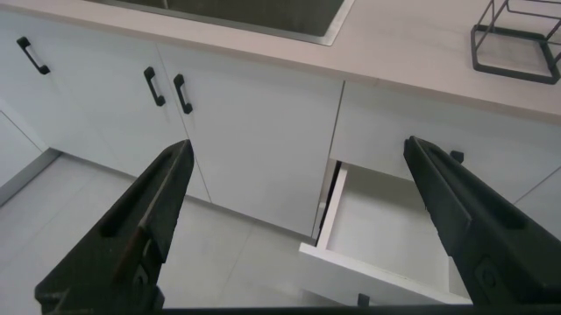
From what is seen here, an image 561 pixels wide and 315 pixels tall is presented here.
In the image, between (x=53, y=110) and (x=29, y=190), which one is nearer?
(x=53, y=110)

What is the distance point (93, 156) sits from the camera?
1.134 metres

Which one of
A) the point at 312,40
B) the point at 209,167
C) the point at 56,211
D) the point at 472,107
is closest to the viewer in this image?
the point at 472,107

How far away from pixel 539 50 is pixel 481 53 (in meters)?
0.099

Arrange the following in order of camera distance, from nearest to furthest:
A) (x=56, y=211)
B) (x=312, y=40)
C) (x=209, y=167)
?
(x=312, y=40) → (x=209, y=167) → (x=56, y=211)

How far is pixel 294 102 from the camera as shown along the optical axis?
583 millimetres

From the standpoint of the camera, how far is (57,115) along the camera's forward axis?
99.9 cm

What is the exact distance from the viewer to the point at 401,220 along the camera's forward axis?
0.762 metres

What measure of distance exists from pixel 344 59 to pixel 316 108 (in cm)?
10.8

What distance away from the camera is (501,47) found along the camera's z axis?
51.2 centimetres

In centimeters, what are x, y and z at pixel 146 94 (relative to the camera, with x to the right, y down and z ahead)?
(-32.3, -16.0, 73.7)

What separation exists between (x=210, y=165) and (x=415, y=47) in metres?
0.611

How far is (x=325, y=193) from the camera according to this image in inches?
30.69

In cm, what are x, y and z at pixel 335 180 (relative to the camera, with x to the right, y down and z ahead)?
(15.5, 5.8, 75.8)

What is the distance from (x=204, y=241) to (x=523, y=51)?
1043 mm

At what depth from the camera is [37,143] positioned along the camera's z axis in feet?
3.950

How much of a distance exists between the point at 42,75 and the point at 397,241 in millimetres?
1081

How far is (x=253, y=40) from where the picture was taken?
1.785 ft

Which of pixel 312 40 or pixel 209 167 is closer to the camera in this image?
pixel 312 40

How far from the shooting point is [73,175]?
1272 millimetres

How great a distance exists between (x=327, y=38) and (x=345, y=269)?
16.96 inches

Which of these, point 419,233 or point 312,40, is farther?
point 419,233

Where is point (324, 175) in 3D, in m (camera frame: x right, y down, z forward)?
(0.121, 0.042, 0.724)
